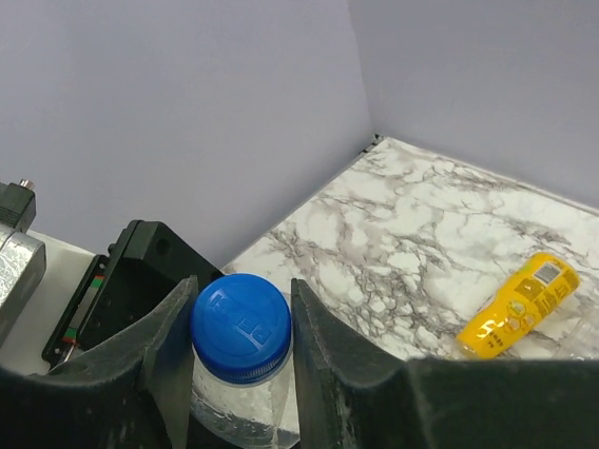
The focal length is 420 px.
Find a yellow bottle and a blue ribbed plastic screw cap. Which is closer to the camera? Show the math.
Yellow bottle: at (532, 293), depth: about 53.7 cm
Blue ribbed plastic screw cap: at (242, 319), depth: about 11.5 cm
Depths: 11.5 < 53.7
Closer: blue ribbed plastic screw cap
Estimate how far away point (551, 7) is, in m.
0.53
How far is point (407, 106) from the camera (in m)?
0.85
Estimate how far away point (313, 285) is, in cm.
74.7
